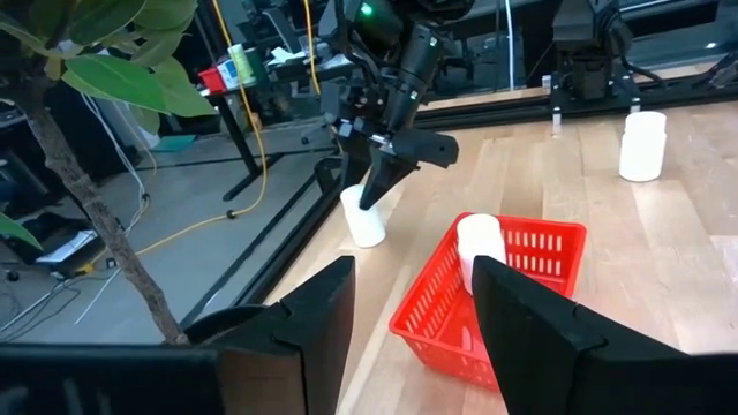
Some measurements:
Seen from the camera, the spot at pixel column 233, row 178 lies at a depth of 3.34 meters.
In the depth comparison of the spot at pixel column 708, row 202 and the spot at pixel column 292, row 113, the closer one is the spot at pixel column 708, row 202.
The image puts the spot at pixel column 309, row 188 at a depth of 2.74 meters.
Of the spot at pixel column 228, row 63 and the spot at pixel column 616, row 55, the more distant from the viewpoint is the spot at pixel column 228, row 63.
The camera sees the spot at pixel column 58, row 140 at a depth of 0.15 meters.
The direct distance between the spot at pixel column 228, row 63 and the spot at pixel column 233, row 178 works out to 1.24 meters.
